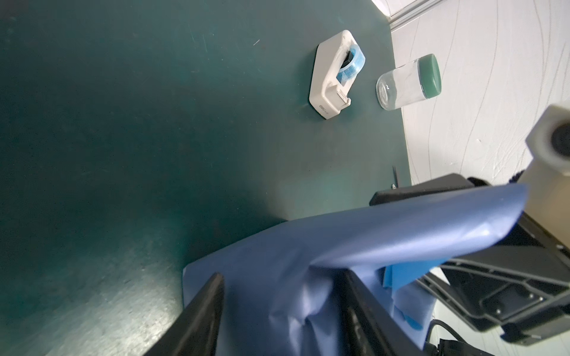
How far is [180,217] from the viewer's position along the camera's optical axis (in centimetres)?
16.6

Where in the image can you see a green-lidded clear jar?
(407,82)

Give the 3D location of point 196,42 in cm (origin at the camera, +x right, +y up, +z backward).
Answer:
(-8.1, 11.5, -19.0)

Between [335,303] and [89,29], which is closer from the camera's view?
[335,303]

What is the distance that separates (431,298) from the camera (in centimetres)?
14.2

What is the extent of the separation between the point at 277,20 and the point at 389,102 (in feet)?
1.084

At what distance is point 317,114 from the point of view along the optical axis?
0.310m

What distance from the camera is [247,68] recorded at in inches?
8.95

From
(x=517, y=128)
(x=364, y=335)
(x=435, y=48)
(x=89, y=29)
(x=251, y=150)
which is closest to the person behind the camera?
(x=364, y=335)

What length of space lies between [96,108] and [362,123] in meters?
0.407

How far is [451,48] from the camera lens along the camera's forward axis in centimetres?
54.3

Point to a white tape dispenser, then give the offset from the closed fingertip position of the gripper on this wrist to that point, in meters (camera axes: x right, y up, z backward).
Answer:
(331,77), offset (0.072, 0.177, -0.192)

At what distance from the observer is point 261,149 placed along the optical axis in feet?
0.752

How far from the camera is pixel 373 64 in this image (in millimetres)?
483

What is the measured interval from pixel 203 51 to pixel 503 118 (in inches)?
26.96

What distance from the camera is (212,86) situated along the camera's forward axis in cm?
19.7

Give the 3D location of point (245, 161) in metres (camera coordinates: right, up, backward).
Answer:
(-0.039, 0.010, -0.214)
